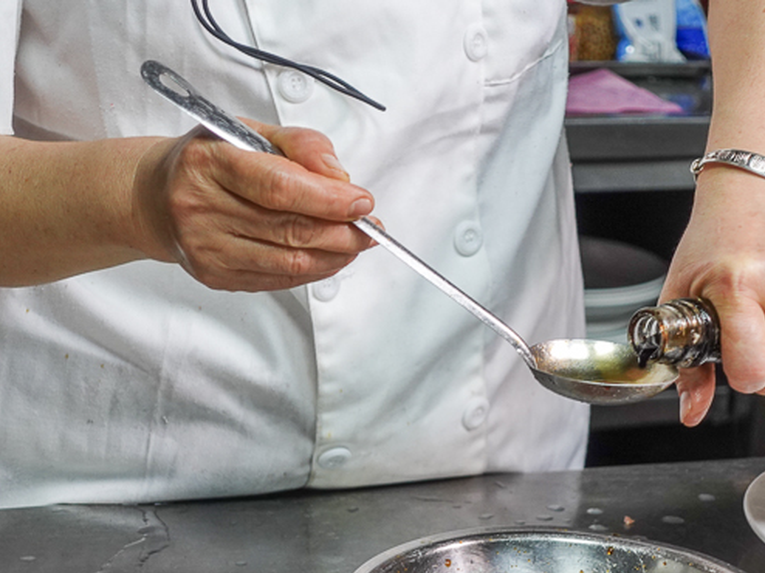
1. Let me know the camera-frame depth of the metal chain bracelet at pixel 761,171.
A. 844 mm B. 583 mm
A. 844 mm
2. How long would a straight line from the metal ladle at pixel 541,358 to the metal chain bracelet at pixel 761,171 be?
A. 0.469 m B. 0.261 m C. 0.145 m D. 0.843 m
C. 0.145 m
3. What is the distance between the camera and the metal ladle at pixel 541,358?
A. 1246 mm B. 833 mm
B. 833 mm
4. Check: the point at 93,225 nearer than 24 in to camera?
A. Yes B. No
B. No
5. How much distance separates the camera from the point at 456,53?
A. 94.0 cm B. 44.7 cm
A. 94.0 cm
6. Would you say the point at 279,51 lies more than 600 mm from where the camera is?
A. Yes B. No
A. Yes
